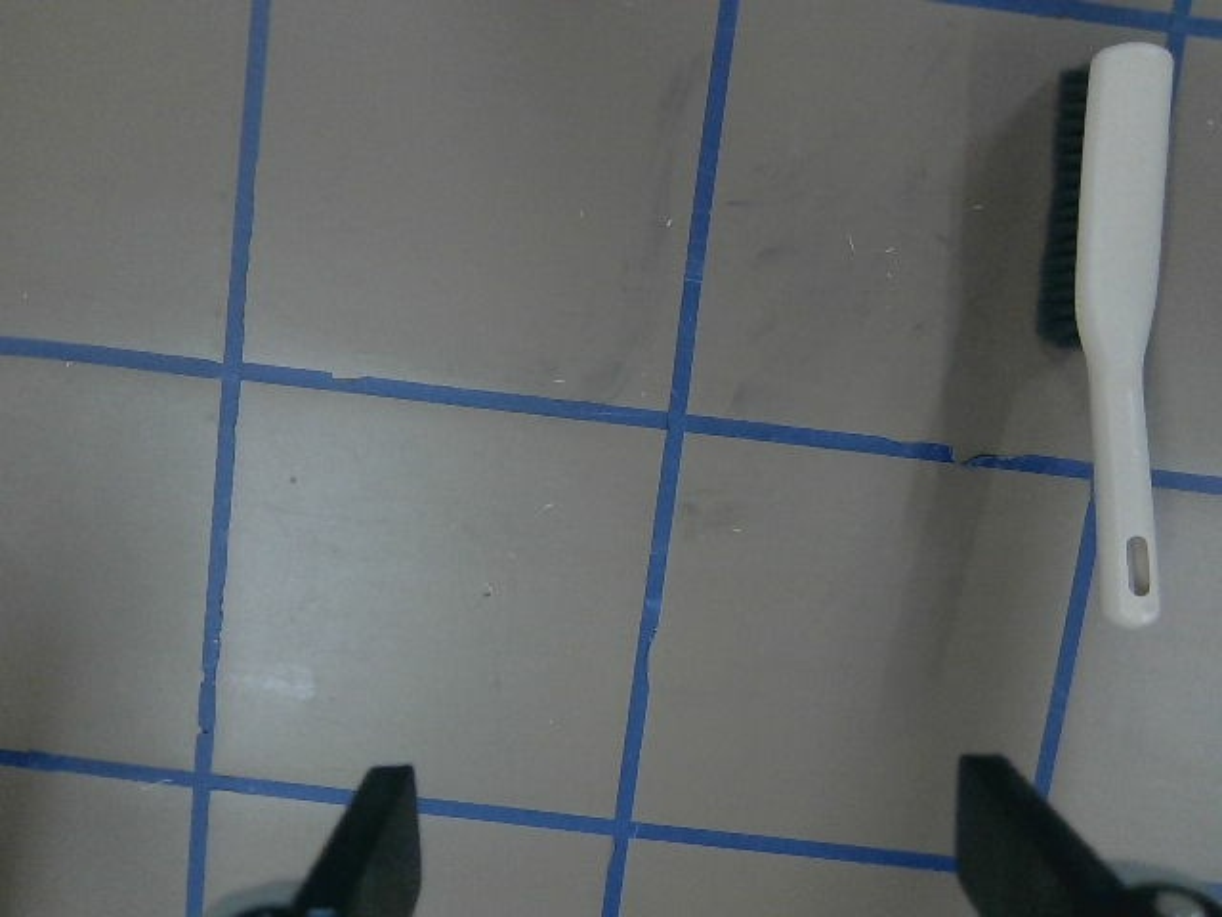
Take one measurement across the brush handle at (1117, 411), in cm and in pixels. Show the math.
Actual span: about 27.0 cm
Opposite edges: (1112, 619), (1127, 44)
Span in pixels = sqrt((1127 - 1112)^2 + (619 - 44)^2) = 575 px
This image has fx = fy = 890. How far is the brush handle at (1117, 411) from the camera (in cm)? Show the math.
Depth = focal length * actual span / span in pixels = 890 * 27.0 / 575 = 41.8 cm
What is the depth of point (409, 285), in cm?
47.8
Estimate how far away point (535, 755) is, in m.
0.51
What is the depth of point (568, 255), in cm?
47.6
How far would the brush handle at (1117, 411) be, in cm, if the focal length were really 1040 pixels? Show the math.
Depth = focal length * actual span / span in pixels = 1040 * 27.0 / 575 = 48.8 cm
